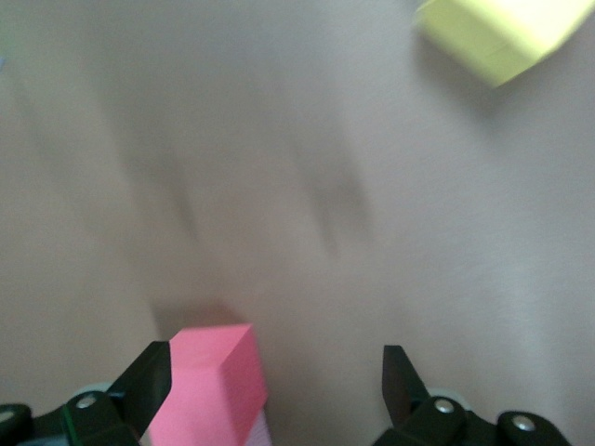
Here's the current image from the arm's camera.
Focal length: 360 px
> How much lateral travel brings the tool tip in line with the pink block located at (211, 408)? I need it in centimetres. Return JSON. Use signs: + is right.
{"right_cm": -4.1}
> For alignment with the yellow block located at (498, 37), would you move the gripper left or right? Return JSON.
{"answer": "right"}
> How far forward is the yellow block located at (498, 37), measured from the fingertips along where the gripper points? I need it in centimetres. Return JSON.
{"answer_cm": 1.8}
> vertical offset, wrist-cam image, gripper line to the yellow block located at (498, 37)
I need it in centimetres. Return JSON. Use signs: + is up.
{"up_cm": 15.1}
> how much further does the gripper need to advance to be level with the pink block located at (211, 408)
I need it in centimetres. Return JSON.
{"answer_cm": 3.8}
